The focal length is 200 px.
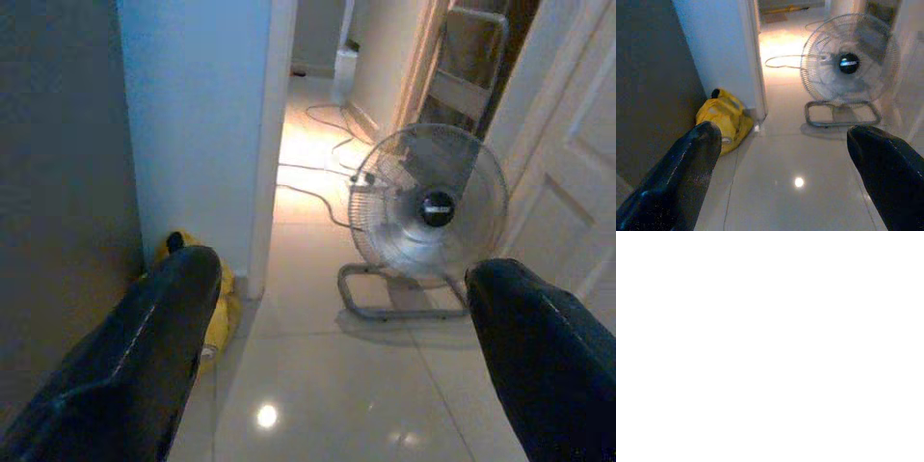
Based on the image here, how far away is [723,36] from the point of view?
0.922 meters

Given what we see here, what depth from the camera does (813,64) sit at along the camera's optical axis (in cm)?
101.6

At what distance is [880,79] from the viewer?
0.969m

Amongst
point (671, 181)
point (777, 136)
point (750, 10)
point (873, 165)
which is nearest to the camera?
point (671, 181)

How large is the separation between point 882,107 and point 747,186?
2.907 ft

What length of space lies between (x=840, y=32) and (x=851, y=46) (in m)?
0.097

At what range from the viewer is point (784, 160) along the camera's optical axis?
955mm

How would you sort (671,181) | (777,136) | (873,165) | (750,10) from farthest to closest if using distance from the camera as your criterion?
(777,136), (750,10), (873,165), (671,181)

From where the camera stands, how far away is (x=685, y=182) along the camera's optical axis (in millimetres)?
65

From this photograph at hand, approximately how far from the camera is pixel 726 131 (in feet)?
3.034

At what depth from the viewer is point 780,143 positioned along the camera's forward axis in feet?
3.412

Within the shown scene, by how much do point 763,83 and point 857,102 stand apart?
51.5 cm

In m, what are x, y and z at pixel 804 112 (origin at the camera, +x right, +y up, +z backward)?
(0.215, 0.005, -1.212)

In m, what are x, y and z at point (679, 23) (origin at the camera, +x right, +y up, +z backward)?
(-0.403, 0.397, -0.864)

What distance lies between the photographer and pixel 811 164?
0.921 m

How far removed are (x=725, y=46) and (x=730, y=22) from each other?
111 mm

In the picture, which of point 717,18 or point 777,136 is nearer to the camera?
point 717,18

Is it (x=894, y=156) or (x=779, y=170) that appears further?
(x=779, y=170)

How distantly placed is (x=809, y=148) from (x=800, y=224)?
1.172 feet

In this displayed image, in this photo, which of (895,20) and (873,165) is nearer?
(873,165)

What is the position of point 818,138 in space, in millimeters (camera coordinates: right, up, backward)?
(255, -136, -1034)

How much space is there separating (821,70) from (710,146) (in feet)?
3.273

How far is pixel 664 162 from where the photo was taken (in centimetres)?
6.7
